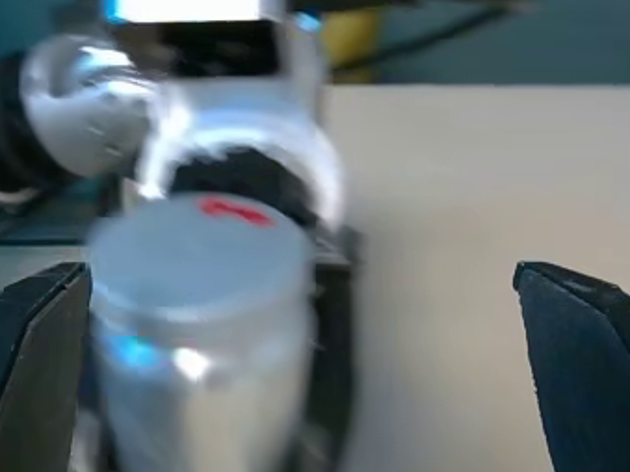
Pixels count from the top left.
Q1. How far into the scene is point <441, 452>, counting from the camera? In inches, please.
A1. approx. 15.4 inches

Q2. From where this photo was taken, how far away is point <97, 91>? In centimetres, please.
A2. approx. 29.1 centimetres

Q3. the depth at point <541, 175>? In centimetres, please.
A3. approx. 62.9 centimetres

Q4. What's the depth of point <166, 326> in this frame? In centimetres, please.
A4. approx. 15.6 centimetres

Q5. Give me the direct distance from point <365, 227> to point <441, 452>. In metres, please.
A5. approx. 0.214 metres

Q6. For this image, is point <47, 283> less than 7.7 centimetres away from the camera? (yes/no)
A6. no

